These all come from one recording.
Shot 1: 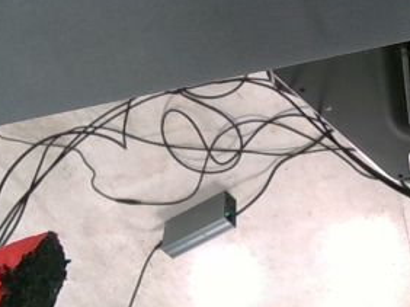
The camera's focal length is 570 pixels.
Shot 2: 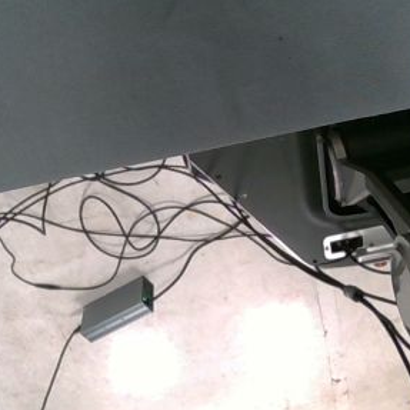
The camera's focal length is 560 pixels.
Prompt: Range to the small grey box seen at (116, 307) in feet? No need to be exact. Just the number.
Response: 4

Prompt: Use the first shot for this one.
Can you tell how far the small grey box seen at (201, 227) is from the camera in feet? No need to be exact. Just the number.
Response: 4

